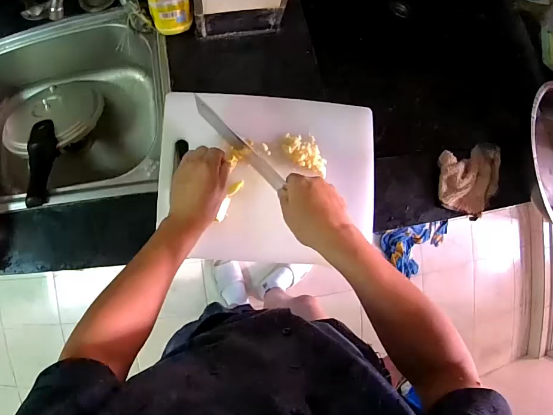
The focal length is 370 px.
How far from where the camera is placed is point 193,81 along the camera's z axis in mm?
654

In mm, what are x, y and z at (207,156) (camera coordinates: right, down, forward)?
(-95, -72, 506)

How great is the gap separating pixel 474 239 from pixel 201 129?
1.289 m

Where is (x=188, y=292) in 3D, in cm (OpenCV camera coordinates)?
(-30.0, 29.7, 123.2)

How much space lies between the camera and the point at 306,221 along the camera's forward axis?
434mm

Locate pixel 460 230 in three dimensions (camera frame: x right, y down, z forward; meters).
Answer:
(0.775, 0.091, 1.390)

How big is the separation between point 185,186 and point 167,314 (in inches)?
26.27

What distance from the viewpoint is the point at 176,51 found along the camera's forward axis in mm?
620

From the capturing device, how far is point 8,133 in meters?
0.619

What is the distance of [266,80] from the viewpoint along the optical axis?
26.43 inches

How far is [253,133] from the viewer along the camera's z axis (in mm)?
597

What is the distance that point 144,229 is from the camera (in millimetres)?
565

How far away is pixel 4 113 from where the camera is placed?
66.7 cm

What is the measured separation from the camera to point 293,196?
17.98 inches

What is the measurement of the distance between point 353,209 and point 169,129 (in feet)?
1.096
